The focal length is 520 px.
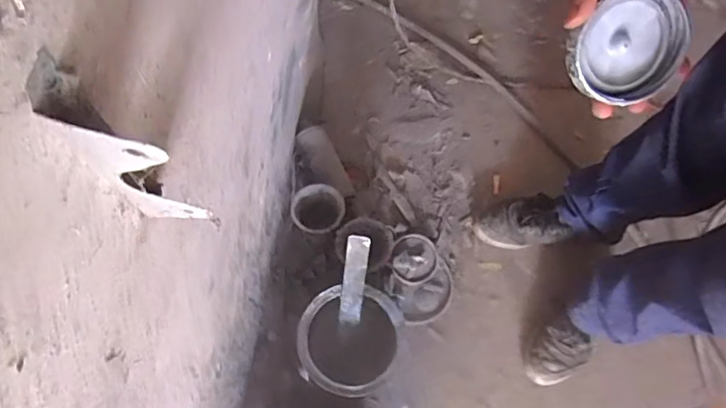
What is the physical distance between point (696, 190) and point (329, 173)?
0.607 metres

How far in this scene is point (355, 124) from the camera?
1.140 m

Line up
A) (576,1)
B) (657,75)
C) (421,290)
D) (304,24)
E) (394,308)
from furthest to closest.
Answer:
(421,290), (304,24), (394,308), (657,75), (576,1)

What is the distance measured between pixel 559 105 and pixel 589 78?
759 millimetres

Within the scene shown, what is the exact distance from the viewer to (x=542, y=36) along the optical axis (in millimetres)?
1253

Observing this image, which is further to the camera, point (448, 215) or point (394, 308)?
point (448, 215)

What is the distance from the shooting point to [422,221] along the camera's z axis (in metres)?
1.073

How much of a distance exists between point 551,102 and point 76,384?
1.113m

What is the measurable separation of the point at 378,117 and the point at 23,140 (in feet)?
3.179

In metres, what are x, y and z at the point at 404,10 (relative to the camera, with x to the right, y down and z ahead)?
(0.100, -0.468, 1.260)

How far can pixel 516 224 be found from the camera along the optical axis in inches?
40.48

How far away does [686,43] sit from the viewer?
1.517 feet

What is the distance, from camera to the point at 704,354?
3.376 feet

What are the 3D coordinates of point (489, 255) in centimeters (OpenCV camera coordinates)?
(25.4, 10.4, 106.1)

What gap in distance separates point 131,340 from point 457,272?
0.765 m

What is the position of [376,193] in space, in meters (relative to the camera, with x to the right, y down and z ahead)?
(0.028, -0.022, 1.098)

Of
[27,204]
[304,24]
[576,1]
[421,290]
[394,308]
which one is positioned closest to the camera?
[27,204]

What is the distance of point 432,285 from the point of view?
40.44 inches

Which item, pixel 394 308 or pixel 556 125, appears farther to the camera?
pixel 556 125

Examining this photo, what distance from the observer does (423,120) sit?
1.154 m

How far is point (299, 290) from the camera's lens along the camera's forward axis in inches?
41.35

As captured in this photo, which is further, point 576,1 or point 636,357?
point 636,357

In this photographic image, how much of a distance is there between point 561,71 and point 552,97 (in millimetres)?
78
